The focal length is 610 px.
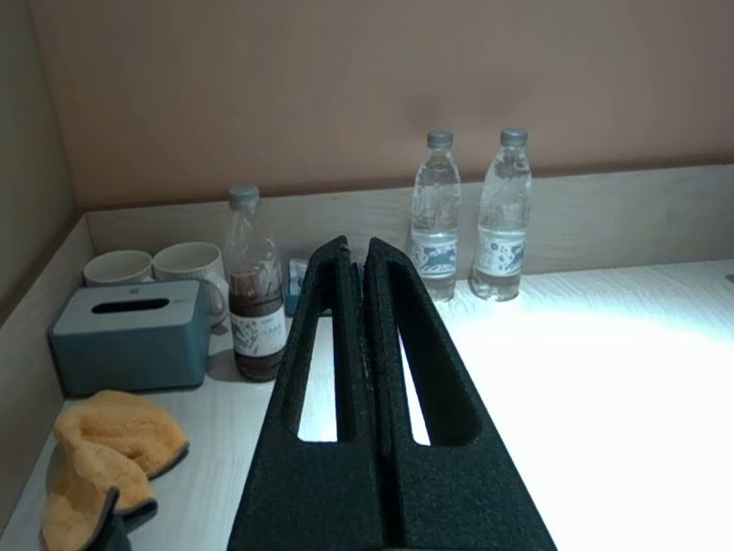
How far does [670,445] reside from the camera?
62.1cm

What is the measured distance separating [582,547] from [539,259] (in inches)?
18.95

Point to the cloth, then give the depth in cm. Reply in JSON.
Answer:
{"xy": [103, 471], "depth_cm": 49.6}

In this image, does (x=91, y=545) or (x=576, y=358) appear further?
(x=576, y=358)

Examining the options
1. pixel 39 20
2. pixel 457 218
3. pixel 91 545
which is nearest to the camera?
pixel 91 545

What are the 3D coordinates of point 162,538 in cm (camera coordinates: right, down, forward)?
(-18.0, 23.0, 51.4)

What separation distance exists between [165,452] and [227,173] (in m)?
0.39

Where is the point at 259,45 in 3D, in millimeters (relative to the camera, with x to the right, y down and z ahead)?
(-133, -281, 737)

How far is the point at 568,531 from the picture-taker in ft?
1.74

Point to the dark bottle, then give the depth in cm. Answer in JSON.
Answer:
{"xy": [257, 292], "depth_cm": 64.9}

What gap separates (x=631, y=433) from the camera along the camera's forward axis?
0.63m

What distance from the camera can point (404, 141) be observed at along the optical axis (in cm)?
82.8

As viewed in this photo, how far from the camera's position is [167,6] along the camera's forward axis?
27.39 inches

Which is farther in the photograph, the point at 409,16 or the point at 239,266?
the point at 409,16

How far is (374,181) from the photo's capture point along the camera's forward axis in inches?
33.46

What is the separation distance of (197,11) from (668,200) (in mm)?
685

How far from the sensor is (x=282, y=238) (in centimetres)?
84.5

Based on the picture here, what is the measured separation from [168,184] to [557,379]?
54.5 cm

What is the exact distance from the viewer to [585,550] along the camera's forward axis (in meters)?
0.51
